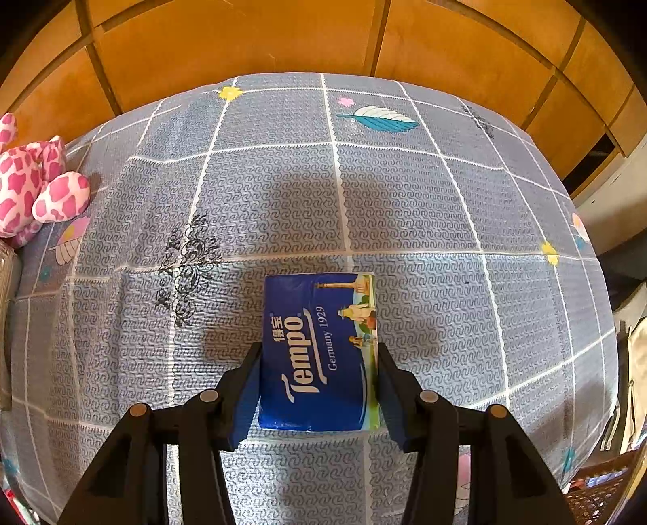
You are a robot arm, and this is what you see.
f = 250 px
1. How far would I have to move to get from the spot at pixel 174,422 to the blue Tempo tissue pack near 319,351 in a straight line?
approx. 65 millimeters
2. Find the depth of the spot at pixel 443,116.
approx. 225 millimeters
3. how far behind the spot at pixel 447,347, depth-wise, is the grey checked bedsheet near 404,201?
approx. 36 millimeters
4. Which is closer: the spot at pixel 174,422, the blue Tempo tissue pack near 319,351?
the spot at pixel 174,422
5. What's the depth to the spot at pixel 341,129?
approx. 194 millimeters
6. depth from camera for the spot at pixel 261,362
approx. 102 millimeters
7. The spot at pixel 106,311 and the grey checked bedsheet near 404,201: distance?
approx. 223 millimeters
